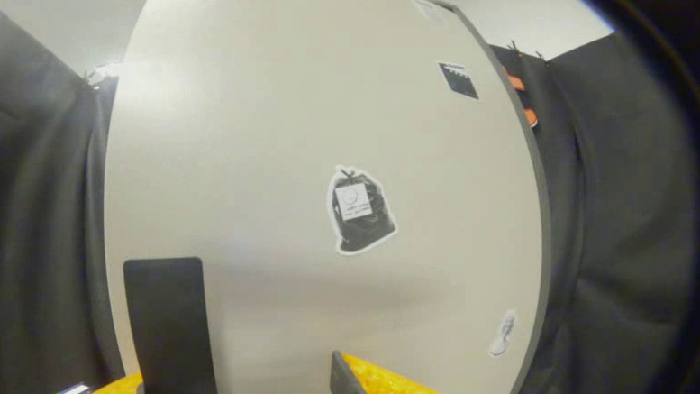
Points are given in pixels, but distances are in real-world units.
Query: What is the direct line distance between the spot at pixel (48, 267) and the spot at pixel (44, 96)?
Result: About 59.8 cm
Query: What is the direct line distance between the spot at pixel (72, 68) and the spot at pixel (81, 174)?
Result: About 46.4 cm
Query: What is the direct line distance between the spot at pixel (81, 218) and the spot at pixel (84, 285)?
Result: About 24.0 cm
Query: At what distance from the camera does the spot at pixel (84, 285) appear?
Result: About 55.6 cm
Query: Would you say the spot at pixel (72, 68) lies more than 120 cm from where the camera is? Reply YES or NO.
Result: NO
Query: What's the camera's distance to the spot at pixel (81, 218)?
Result: About 61.2 cm
Query: Tell me the distance from the viewpoint to the spot at pixel (53, 198).
Result: About 51.5 cm
Query: What is the depth separation between the spot at pixel (48, 267) and the spot at pixel (81, 174), the farther of the two?
Result: About 19.8 cm
